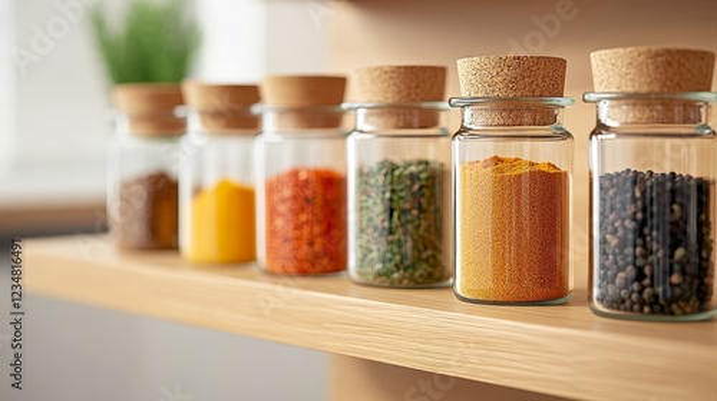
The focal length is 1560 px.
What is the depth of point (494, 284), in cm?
65.8
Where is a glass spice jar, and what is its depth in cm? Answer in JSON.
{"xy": [511, 182], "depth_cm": 65.2}
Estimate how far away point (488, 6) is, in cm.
78.1
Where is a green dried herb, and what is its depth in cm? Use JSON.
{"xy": [400, 224], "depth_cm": 70.7}
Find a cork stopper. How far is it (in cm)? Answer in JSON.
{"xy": [653, 82], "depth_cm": 61.5}
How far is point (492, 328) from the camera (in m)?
0.629
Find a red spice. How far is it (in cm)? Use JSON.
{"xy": [306, 222], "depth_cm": 75.5}
